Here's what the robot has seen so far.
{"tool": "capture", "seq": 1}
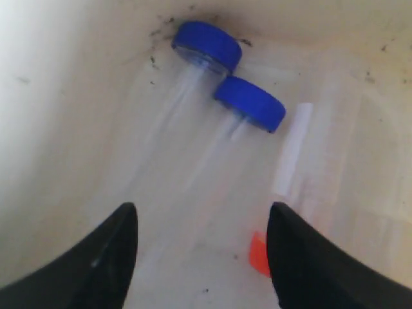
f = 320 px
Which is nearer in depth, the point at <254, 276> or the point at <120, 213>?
point at <120, 213>

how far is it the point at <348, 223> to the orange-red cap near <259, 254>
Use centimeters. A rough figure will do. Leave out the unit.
5

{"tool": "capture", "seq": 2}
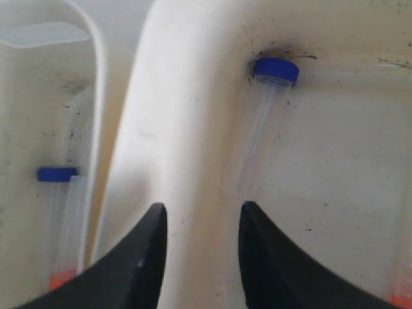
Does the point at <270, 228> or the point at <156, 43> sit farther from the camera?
point at <156, 43>

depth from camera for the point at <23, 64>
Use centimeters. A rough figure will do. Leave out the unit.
27

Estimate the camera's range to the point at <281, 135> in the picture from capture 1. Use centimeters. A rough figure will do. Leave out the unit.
17

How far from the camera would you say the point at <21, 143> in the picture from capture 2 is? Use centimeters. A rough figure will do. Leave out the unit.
31

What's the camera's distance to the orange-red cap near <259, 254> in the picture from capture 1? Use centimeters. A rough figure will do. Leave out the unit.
16

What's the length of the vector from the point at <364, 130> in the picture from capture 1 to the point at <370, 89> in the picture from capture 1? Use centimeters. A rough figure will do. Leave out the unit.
2

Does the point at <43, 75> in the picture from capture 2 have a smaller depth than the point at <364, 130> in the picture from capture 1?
no

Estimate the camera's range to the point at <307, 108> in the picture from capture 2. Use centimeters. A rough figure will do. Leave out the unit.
25

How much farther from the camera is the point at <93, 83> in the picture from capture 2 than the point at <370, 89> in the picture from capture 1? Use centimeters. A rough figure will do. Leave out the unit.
16

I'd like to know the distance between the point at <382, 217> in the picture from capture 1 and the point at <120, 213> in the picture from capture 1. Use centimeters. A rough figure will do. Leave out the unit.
13

